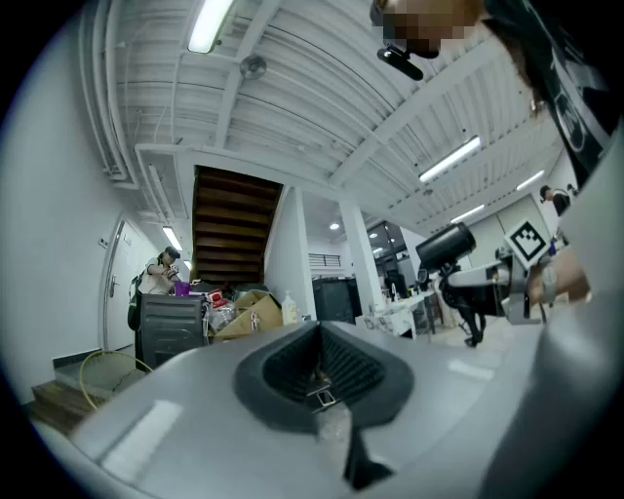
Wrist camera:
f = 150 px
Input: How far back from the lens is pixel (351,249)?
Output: 87.6 in
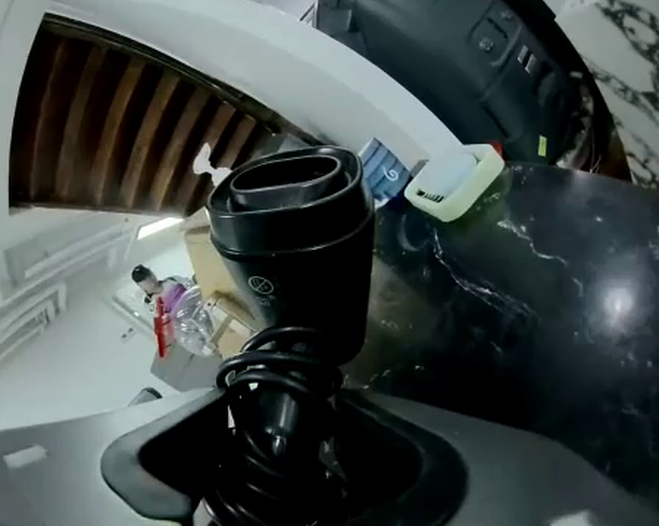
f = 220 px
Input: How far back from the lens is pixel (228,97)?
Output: 58.7 in
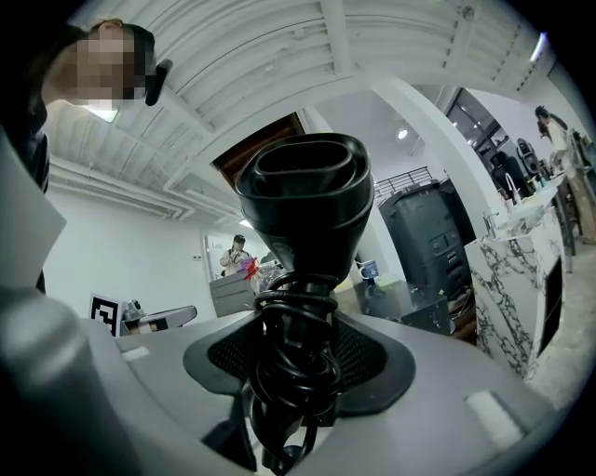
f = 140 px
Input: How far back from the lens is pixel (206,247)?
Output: 102.2 in
